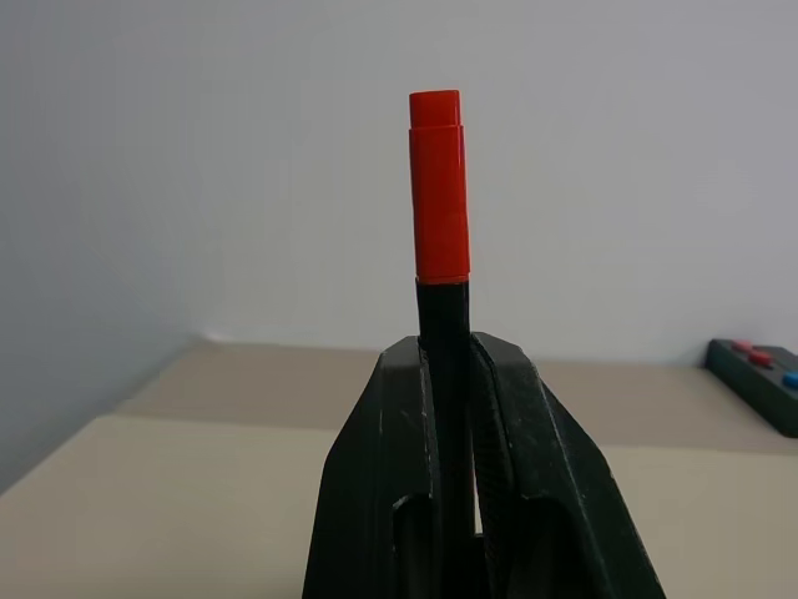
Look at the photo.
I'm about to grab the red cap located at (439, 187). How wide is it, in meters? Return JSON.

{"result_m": 0.01}

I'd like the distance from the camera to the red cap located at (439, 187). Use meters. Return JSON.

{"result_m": 0.09}

